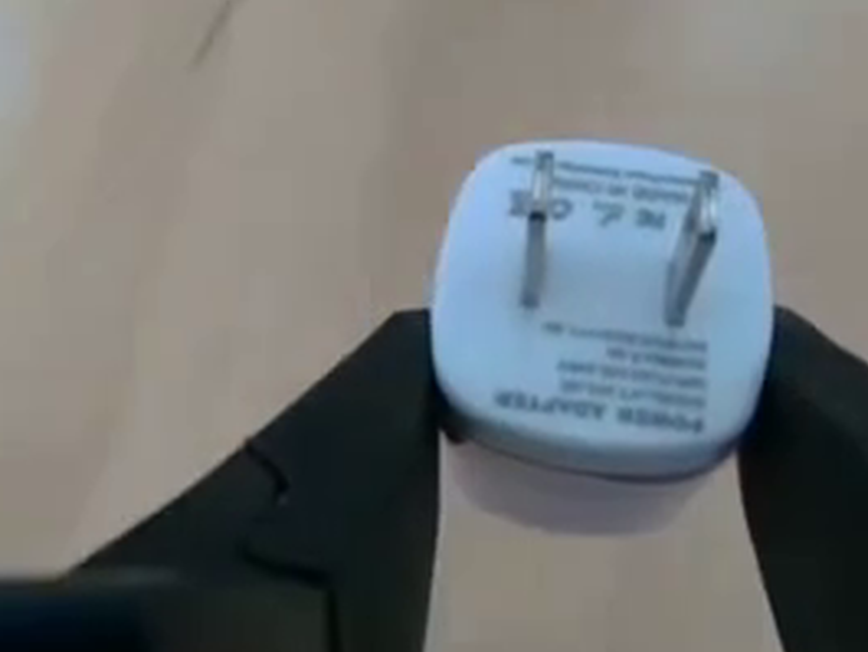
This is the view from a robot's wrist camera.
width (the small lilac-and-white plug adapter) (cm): 2.9
